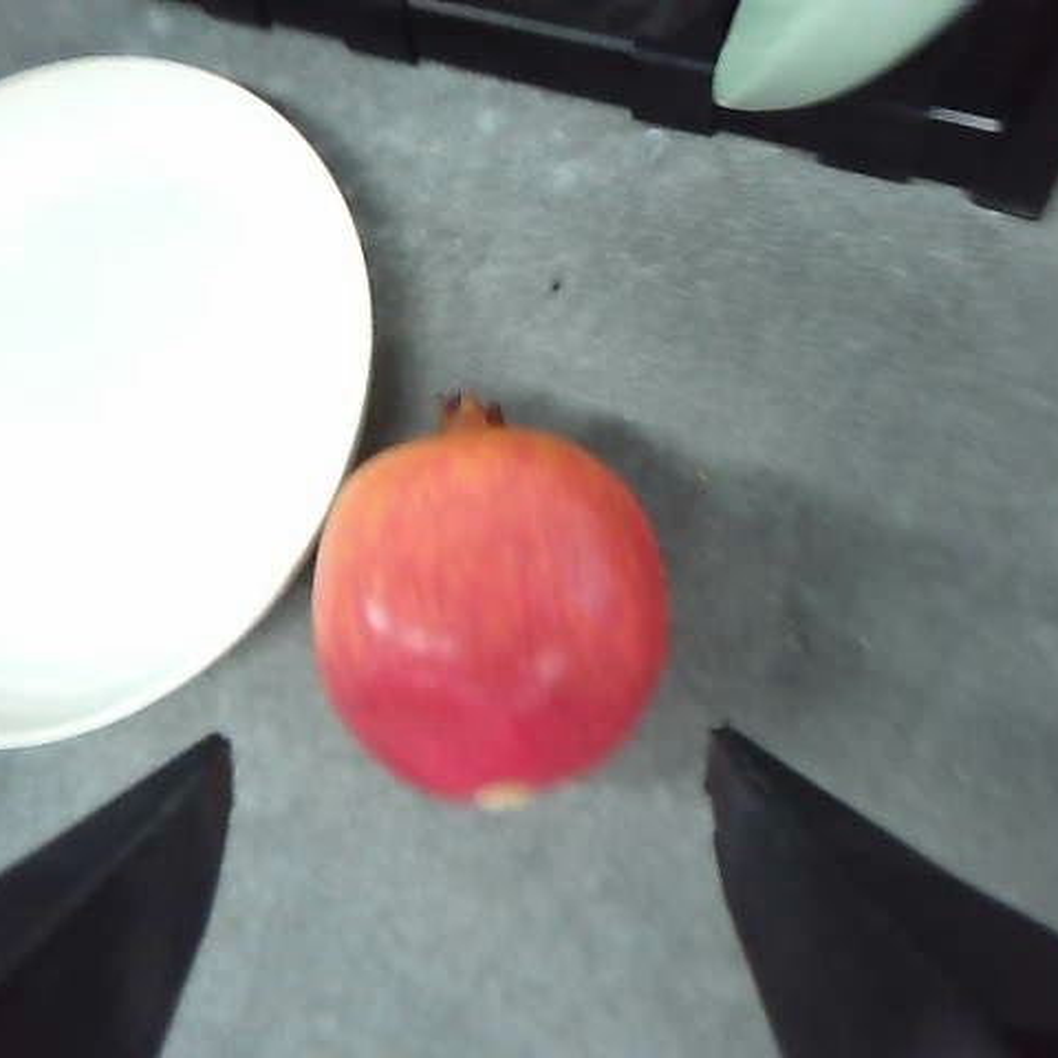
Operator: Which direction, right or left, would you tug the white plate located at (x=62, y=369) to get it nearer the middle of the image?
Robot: right
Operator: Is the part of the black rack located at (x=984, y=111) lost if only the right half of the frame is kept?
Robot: no
